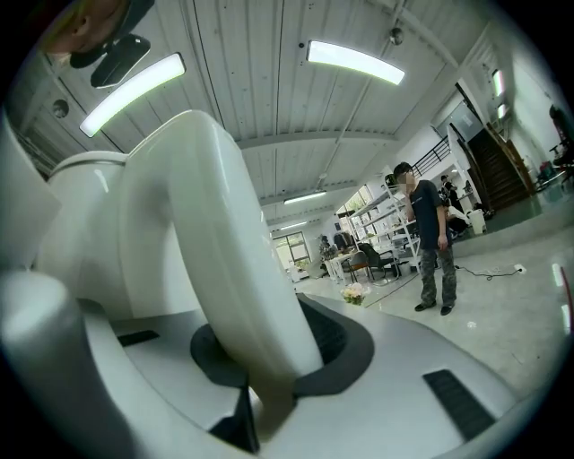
Q: How far apart are pixel (293, 256) and pixel (369, 149) in real space, point to point (cm)? Return JSON.
A: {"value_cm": 638}
Q: Which is at less depth: pixel (295, 128) or pixel (342, 171)? Return JSON.
A: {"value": "pixel (295, 128)"}
Q: i need the depth for pixel (369, 149)
Answer in cm. Return JSON.
A: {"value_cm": 396}
Q: What's the z-distance of pixel (298, 180) from the camera (cm)? Return JSON.
A: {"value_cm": 494}
Q: From this vantage point, how far off is pixel (293, 256) (cm)? Return JSON.
A: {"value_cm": 777}
Q: which one closer to camera, pixel (380, 124) or pixel (411, 226)? Return JSON.
A: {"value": "pixel (380, 124)"}
Q: Measure how far pixel (342, 171) and pixel (295, 128) are from each other. Answer in cm. Return JSON.
A: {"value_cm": 305}
